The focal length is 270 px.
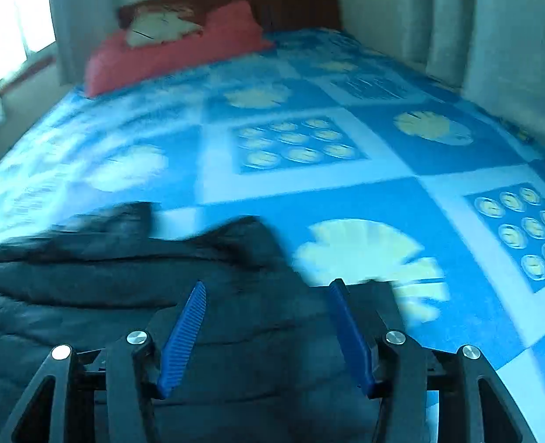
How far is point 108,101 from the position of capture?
705mm

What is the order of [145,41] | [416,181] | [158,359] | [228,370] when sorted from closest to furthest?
1. [158,359]
2. [228,370]
3. [416,181]
4. [145,41]

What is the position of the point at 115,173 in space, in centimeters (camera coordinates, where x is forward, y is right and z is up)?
(34.9, -23.4, 7.2)

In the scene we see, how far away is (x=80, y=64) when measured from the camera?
996mm

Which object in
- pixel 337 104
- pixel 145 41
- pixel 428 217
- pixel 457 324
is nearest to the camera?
pixel 457 324

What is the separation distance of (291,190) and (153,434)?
253mm

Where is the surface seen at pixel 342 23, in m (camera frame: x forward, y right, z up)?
(1.108, 0.375, 1.044)

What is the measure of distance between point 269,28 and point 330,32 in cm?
30.3

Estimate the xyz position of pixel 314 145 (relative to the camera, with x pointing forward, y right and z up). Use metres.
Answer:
(0.338, 0.055, 0.098)

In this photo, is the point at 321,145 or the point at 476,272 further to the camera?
the point at 321,145

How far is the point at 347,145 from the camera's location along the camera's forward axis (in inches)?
13.17

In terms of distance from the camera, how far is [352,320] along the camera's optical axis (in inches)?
3.23

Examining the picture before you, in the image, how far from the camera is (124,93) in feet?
2.399

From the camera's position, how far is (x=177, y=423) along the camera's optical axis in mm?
112

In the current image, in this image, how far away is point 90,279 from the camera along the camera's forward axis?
7.03 inches

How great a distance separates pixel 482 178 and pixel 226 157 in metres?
0.339

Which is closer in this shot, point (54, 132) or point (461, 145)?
point (461, 145)

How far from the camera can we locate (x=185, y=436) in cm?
10.6

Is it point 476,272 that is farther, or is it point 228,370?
point 476,272

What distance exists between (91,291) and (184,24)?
110.2 cm

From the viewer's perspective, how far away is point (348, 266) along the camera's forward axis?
207 mm

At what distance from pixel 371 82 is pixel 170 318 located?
63.2cm

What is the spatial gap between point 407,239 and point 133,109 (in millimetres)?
647
